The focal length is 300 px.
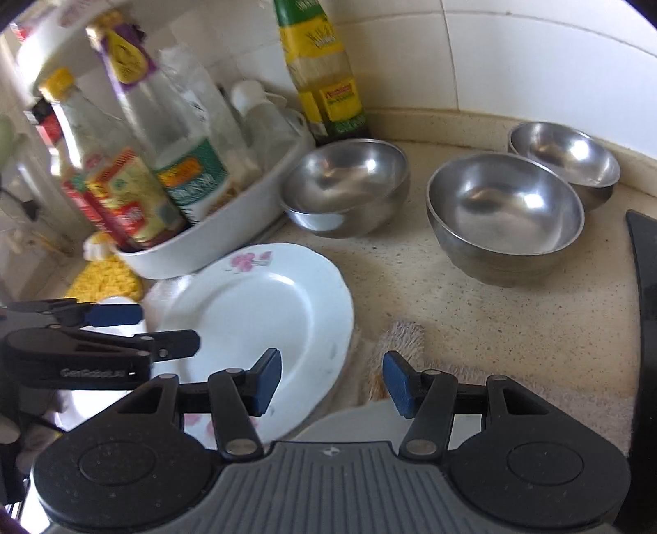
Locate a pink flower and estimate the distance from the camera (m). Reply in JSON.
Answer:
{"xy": [244, 262], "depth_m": 0.266}

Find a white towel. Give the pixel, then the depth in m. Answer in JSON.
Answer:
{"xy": [415, 349], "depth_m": 0.178}

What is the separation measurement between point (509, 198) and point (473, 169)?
0.116ft

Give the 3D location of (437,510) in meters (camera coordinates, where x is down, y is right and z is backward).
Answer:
(0.038, 0.018, -0.039)

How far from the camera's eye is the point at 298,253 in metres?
0.248

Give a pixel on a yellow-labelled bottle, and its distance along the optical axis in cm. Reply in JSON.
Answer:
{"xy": [325, 70], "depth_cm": 26.6}

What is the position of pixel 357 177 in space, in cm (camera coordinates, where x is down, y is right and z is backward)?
(-9.8, 2.5, -27.1)

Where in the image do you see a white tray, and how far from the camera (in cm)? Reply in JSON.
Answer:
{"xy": [214, 238], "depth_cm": 26.6}

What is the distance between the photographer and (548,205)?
0.570 feet

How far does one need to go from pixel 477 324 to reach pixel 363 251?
112mm

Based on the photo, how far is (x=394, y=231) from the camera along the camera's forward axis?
0.847ft

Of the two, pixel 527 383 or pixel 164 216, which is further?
pixel 164 216

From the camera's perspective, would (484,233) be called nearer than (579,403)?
No

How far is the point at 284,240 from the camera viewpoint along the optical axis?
292mm

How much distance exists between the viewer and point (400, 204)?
0.234 metres

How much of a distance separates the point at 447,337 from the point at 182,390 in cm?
16.1

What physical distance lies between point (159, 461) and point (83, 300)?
435 millimetres

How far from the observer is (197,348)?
0.217 m

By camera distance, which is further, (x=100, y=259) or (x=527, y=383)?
(x=100, y=259)

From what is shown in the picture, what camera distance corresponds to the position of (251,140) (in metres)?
0.325

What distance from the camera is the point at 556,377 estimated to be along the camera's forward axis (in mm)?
143
